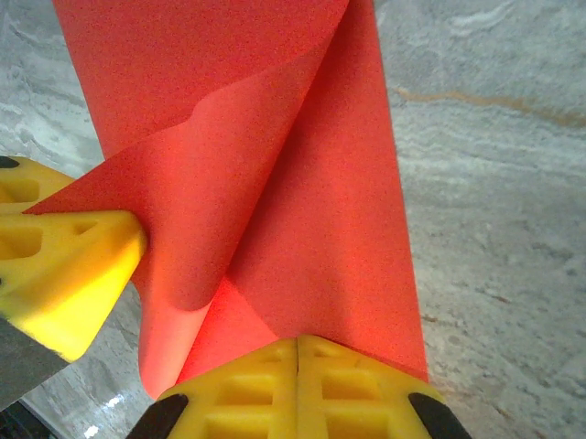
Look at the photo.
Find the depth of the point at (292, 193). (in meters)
Its depth is about 0.082 meters.
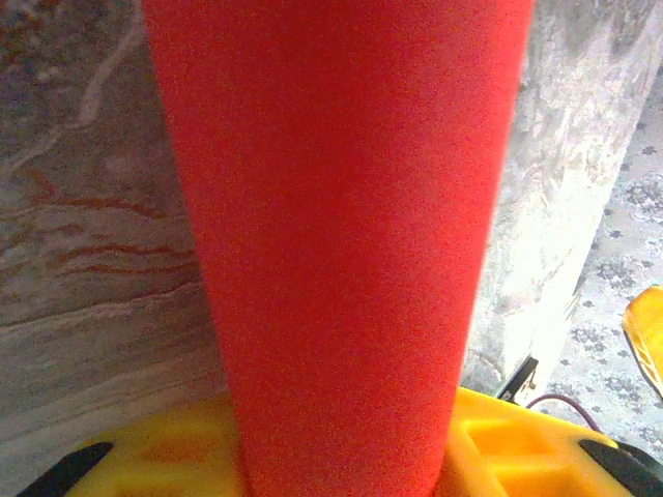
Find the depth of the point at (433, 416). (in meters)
Its depth is about 0.054 meters.
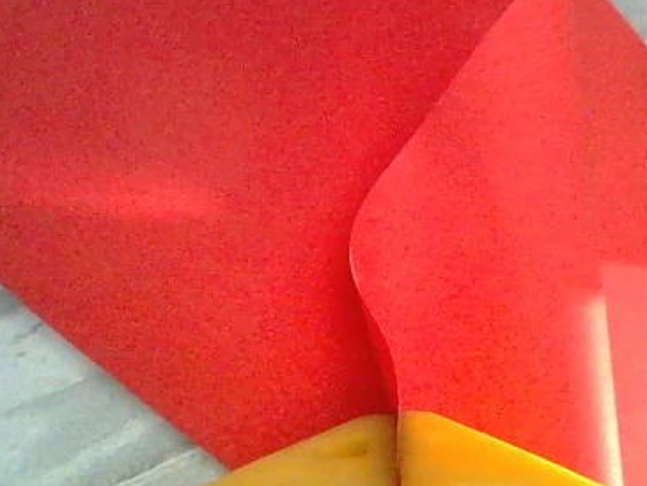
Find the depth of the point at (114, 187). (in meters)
Its depth is about 0.090 meters.
